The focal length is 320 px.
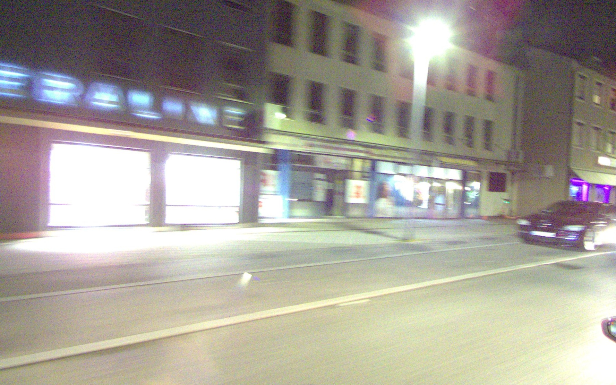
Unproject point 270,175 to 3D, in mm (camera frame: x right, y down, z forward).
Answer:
(-1762, -836, 13856)

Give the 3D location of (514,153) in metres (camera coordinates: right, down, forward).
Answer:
(13.28, -2.58, 20.59)

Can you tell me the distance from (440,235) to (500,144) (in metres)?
13.3

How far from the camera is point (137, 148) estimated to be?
32.1 ft

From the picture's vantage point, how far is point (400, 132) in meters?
17.5

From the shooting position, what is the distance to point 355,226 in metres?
12.7

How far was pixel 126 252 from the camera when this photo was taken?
6.71 meters

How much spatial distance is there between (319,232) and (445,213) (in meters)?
11.5

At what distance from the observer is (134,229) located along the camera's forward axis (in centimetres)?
968

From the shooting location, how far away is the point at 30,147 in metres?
8.17

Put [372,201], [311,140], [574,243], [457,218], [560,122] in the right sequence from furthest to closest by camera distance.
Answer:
[560,122] → [457,218] → [372,201] → [311,140] → [574,243]

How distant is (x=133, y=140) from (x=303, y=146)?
21.9 feet

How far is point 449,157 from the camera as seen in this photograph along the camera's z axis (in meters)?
16.6

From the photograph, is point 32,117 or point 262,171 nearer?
point 32,117

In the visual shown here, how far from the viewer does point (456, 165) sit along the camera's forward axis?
16.9 m

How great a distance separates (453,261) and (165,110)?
9.20 m

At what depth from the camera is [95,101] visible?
349 inches

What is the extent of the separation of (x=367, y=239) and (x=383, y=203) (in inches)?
295

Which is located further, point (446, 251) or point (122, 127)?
point (122, 127)

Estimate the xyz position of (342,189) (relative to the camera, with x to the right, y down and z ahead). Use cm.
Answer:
(161, -26, 1560)

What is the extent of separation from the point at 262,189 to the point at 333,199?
7.86 meters

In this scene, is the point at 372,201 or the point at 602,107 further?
the point at 602,107

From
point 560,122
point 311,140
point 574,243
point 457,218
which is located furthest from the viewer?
point 560,122
